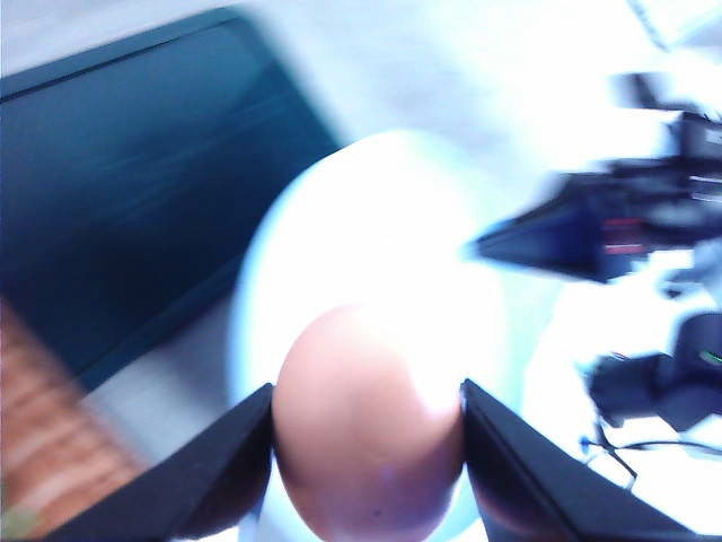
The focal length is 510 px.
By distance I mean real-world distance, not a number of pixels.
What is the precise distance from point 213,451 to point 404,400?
0.04 metres

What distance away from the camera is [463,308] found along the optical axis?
0.34 meters

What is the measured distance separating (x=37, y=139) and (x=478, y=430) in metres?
0.29

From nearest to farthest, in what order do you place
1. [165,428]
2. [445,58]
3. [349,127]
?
[165,428]
[349,127]
[445,58]

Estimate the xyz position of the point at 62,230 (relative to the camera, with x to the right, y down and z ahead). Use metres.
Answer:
(-0.167, -0.021, 0.276)

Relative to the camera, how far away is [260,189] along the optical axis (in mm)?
353

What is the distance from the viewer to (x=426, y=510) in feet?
0.32

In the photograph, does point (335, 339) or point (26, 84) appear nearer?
point (335, 339)

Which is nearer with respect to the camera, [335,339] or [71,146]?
[335,339]

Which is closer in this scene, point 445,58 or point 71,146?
point 71,146

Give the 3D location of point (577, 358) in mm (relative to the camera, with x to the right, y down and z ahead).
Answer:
(195, 85, 498)

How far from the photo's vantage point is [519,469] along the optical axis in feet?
0.28

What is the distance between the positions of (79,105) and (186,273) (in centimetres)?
11.6

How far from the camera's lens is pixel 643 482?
1.616 ft

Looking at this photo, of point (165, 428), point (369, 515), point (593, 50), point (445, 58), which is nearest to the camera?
point (369, 515)

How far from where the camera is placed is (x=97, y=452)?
209 mm

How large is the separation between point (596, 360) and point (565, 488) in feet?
1.56

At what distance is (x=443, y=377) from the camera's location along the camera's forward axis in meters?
0.10

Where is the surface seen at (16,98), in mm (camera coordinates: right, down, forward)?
(-198, -94, 282)

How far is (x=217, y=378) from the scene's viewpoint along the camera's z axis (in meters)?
0.30

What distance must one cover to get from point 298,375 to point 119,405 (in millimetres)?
212

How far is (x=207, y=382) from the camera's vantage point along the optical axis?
0.980 ft

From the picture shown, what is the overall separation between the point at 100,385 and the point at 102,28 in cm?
22.3
